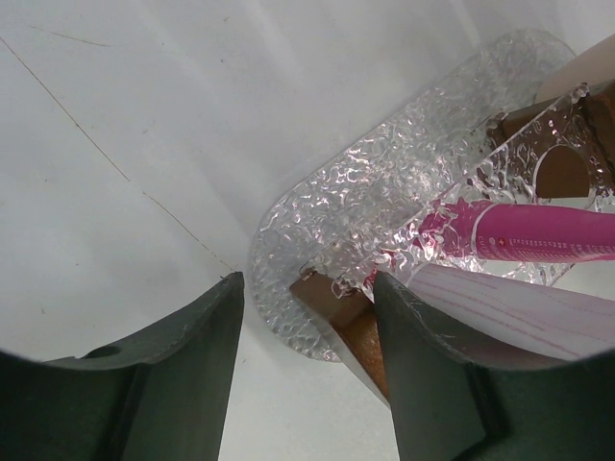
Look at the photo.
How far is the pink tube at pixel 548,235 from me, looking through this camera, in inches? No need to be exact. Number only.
6
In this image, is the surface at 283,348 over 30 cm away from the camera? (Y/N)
N
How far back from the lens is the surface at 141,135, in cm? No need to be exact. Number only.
19
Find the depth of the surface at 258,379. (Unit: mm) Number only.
214
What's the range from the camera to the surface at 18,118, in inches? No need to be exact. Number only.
7
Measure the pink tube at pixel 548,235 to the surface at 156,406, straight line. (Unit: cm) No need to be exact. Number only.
15
